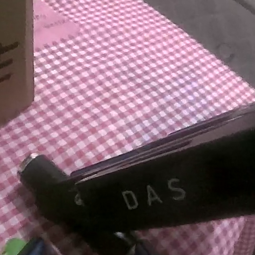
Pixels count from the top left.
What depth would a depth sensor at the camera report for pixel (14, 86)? 0.194 m
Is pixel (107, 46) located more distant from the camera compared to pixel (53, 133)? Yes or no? Yes
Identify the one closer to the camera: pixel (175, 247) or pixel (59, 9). Pixel (175, 247)
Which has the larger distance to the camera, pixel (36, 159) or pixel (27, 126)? Pixel (27, 126)
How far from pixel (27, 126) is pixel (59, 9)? 0.165 m
